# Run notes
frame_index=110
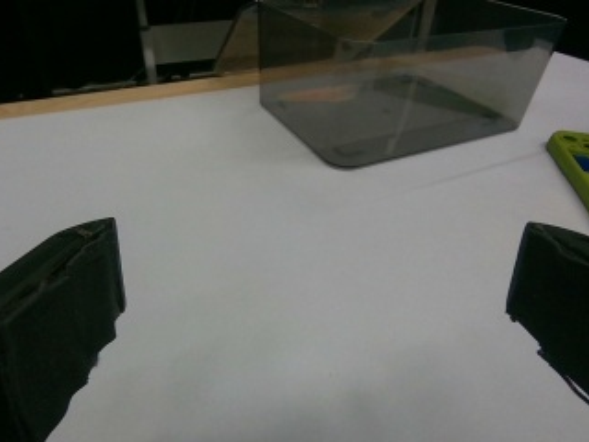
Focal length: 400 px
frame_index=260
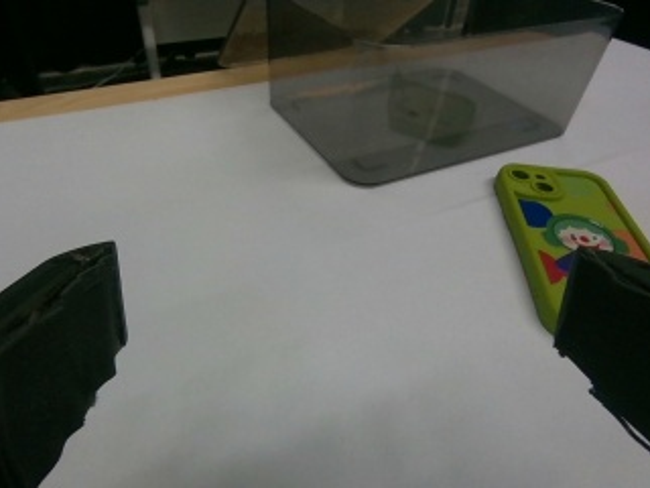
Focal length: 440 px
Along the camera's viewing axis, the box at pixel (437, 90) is 287 mm out.
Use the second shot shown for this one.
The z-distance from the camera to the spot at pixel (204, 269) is 247 mm.
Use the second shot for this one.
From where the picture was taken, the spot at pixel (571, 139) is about 392 mm away.
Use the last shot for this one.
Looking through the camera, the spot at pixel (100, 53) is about 1585 mm away.
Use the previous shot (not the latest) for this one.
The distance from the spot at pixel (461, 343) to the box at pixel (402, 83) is 187 mm.
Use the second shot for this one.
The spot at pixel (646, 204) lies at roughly 326 mm from the camera.
